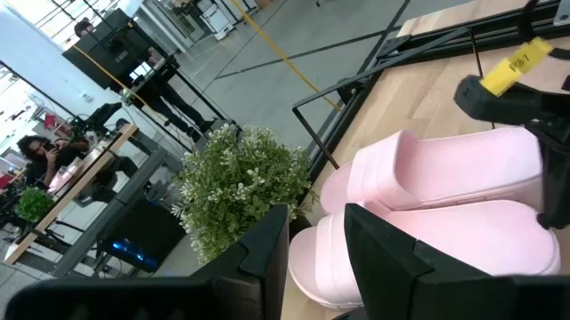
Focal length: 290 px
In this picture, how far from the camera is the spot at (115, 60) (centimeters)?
226.4 cm
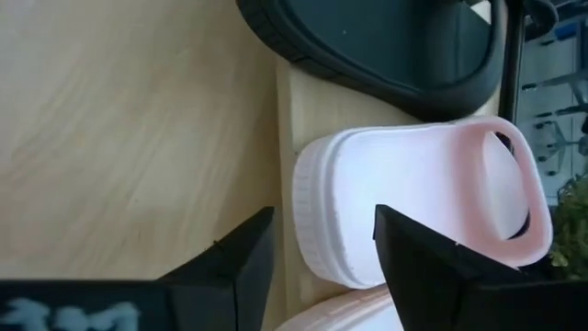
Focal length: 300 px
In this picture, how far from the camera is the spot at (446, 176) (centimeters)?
19.7 cm
